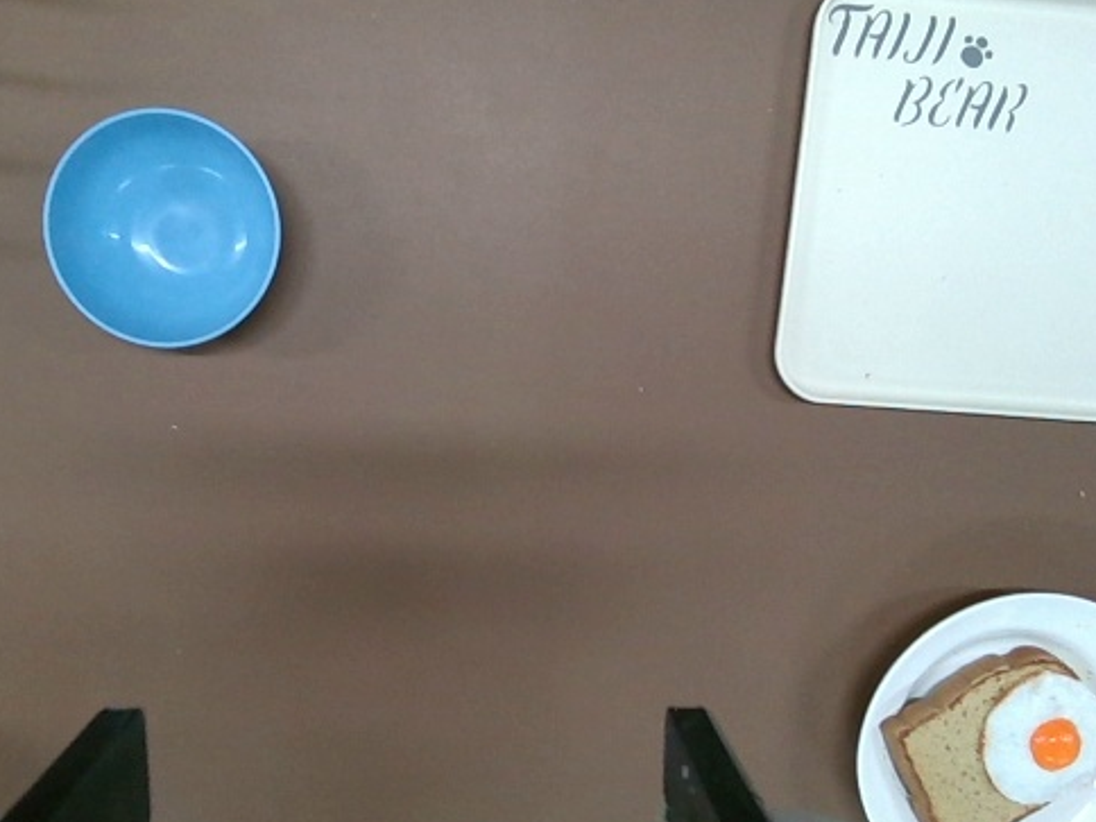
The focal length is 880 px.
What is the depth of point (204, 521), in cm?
57.8
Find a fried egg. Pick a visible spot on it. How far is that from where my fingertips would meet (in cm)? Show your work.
Where the fingertips would meet: at (409, 726), depth ≈ 16.4 cm
Fried egg: at (1049, 734), depth ≈ 57.3 cm
Forward = object depth − fingertip depth = 57.3 − 16.4 = 40.9 cm
Right of the fingertips ≈ 39.6 cm
Down from the fingertips ≈ 16.2 cm
Total distance = √(forward² + right² + down²) = √(40.9² + 39.6² + 16.2²) = 59.2 cm
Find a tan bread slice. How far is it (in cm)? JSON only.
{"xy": [934, 737], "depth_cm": 57.4}
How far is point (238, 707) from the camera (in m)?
0.597
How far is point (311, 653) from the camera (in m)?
0.592
